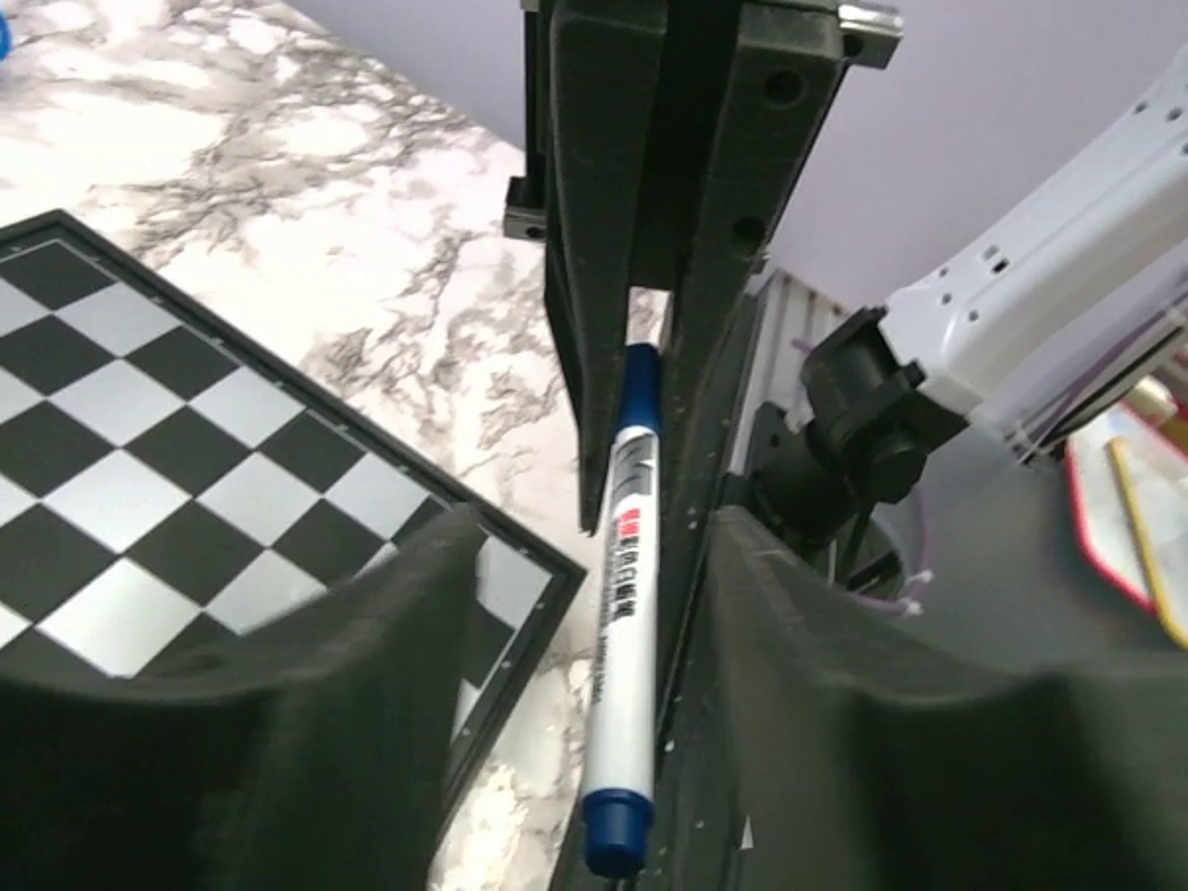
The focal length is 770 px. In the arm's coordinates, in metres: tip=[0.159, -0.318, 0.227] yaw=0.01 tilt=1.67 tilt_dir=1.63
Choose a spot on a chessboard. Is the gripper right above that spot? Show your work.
Chessboard: at (189, 489)
Going straight down, the gripper lands at: (596, 526)
Gap right in the image ≈ -0.106 m
Gap up in the image ≈ 0.116 m
Image right, in the arm's axes = (cos(yaw), sin(yaw)) = (cos(0.01), sin(0.01)) = (1.000, 0.010)
Image up, in the arm's axes = (-sin(yaw), cos(yaw)) = (-0.010, 1.000)
Move = gap right × image right + gap up × image up = -0.106 × (1.000, 0.010) + 0.116 × (-0.010, 1.000) = (-0.107, 0.115) m
New position = tip + move = (0.159, -0.318) + (-0.107, 0.115) = (0.052, -0.203) m
Length of the move = √((-0.107)² + 0.115²) = 0.157 m
Lined up (within 0.02 m)? 0.157 ≥ 0.02, so no
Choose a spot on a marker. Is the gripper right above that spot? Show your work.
Marker: at (617, 782)
Going straight down, the gripper lands at: (596, 526)
Gap right in the image ≈ 0.000 m
Gap up in the image ≈ -0.052 m
Image right, in the arm's axes = (cos(yaw), sin(yaw)) = (cos(0.01), sin(0.01)) = (1.000, 0.010)
Image up, in the arm's axes = (-sin(yaw), cos(yaw)) = (-0.010, 1.000)
Move = gap right × image right + gap up × image up = 0.000 × (1.000, 0.010) + (-0.052) × (-0.010, 1.000) = (0.001, -0.052) m
New position = tip + move = (0.159, -0.318) + (0.001, -0.052) = (0.160, -0.370) m
Length of the move = √(0.001² + (-0.052)²) = 0.052 m
Lined up (within 0.02 m)? 0.052 ≥ 0.02, so no
